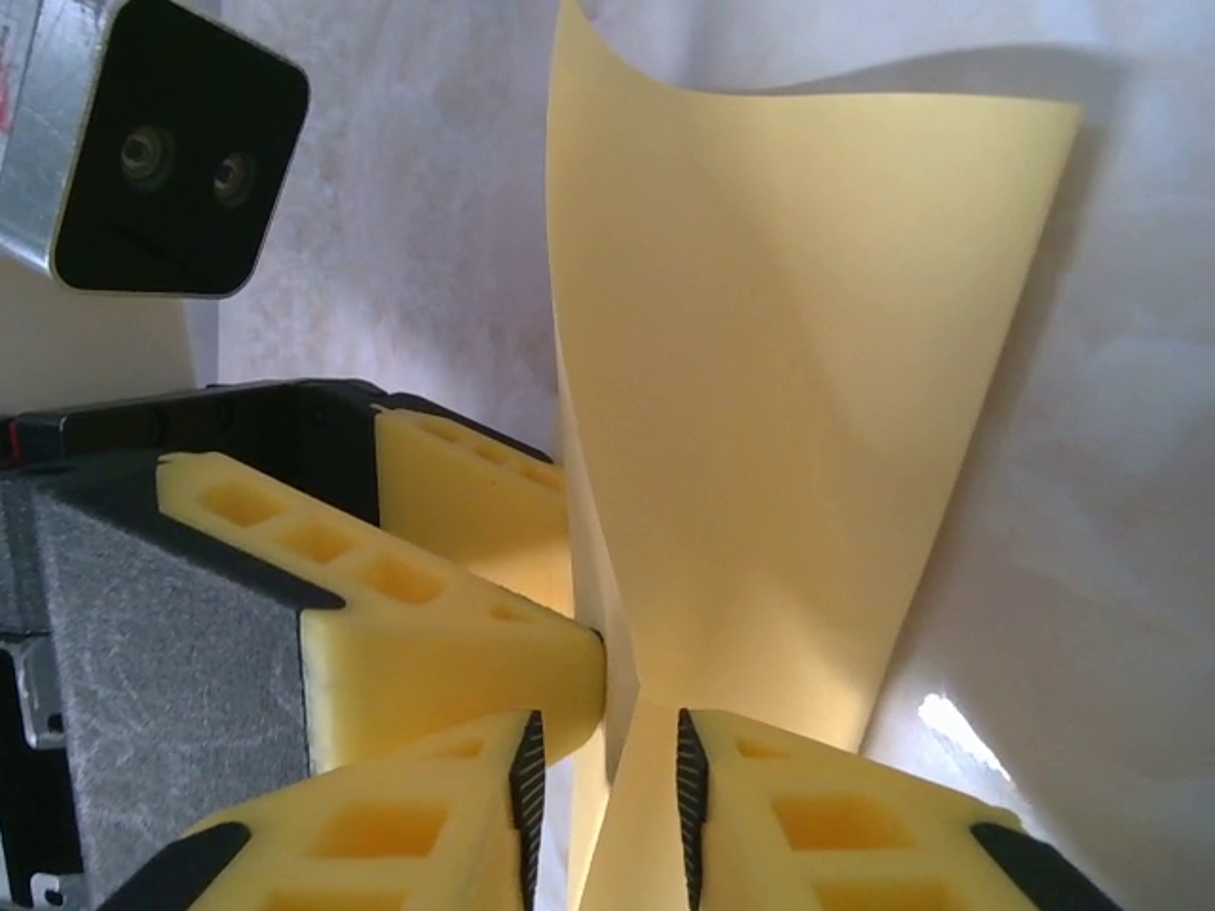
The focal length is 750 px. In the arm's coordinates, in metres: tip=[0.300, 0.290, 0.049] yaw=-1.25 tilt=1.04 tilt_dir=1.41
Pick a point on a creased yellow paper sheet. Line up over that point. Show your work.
Creased yellow paper sheet: at (790, 270)
Going straight down, the gripper lands at: (789, 695)
Error right in the image ≈ -0.003 m
Error up in the image ≈ 0.064 m
Image right, in the arm's axes = (cos(yaw), sin(yaw)) = (cos(-1.25), sin(-1.25)) = (0.315, -0.949)
Image up, in the arm's axes = (-sin(yaw), cos(yaw)) = (0.949, 0.315)
Move = error right * image right + error up * image up = -0.003 * (0.315, -0.949) + 0.064 * (0.949, 0.315) = (0.060, 0.023) m
New position = tip + move = (0.300, 0.290) + (0.060, 0.023) = (0.360, 0.313) m
Distance to move = sqrt(0.060^2 + 0.023^2) = 0.064 m
Already lined up (within 0.02 m)? 0.064 >= 0.02, so no
